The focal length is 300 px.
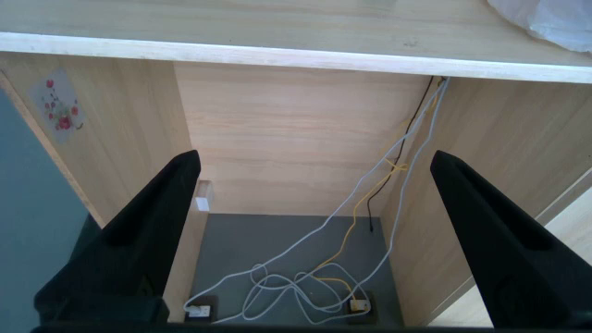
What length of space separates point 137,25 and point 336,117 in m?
0.702

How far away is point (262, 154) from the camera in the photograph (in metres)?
1.034

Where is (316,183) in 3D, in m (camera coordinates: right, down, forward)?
(0.071, 0.030, 1.154)

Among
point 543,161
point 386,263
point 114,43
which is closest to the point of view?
point 114,43

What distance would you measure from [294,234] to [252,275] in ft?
0.736

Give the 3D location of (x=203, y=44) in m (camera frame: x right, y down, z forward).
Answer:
(-0.081, -0.113, 0.265)

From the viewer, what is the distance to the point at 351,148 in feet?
3.388

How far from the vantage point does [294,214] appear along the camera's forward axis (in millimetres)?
1291

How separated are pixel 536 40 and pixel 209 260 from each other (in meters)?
1.111

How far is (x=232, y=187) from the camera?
1148mm

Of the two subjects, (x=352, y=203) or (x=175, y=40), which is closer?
(x=175, y=40)

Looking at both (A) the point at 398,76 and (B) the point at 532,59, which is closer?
(B) the point at 532,59

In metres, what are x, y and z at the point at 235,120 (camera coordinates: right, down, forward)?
(-0.186, -0.164, 0.931)

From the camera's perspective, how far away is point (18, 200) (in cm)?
91.7

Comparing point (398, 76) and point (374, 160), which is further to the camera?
point (374, 160)

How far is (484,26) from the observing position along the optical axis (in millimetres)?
376

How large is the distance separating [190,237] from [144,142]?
0.483m

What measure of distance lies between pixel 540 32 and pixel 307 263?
0.985m

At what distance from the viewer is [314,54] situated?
274 millimetres

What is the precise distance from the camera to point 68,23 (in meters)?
0.282

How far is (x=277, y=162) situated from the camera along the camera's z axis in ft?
3.504

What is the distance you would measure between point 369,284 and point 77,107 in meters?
1.034

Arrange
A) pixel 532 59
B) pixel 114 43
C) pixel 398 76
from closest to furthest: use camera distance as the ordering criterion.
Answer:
pixel 114 43, pixel 532 59, pixel 398 76
